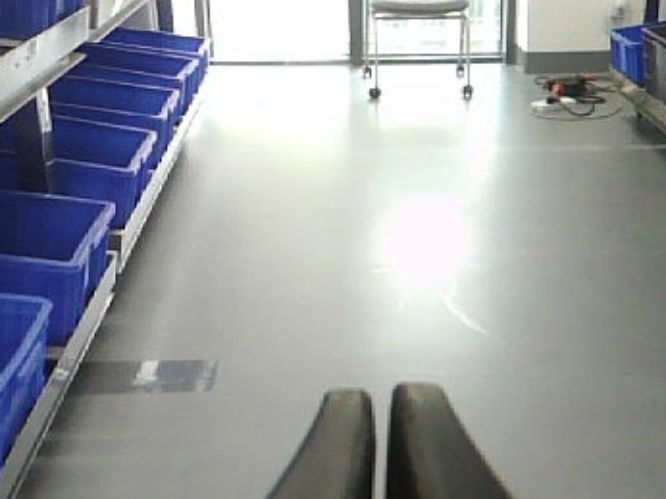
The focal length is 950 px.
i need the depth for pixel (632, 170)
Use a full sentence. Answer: The distance from the camera to pixel (632, 170) comes out to 3.28 meters.
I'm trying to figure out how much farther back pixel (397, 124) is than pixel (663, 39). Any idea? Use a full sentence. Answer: How much farther pixel (397, 124) is than pixel (663, 39) from the camera: 0.78 meters.
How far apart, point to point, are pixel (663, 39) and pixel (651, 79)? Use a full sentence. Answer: Pixel (663, 39) and pixel (651, 79) are 0.23 meters apart.
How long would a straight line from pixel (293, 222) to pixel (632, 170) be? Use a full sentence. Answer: The distance separating pixel (293, 222) and pixel (632, 170) is roughly 1.23 meters.
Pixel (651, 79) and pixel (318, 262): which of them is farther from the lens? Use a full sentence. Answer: Given pixel (651, 79) and pixel (318, 262), the farther one from the lens is pixel (651, 79).
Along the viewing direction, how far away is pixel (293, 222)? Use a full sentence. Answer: Pixel (293, 222) is at a depth of 2.95 meters.
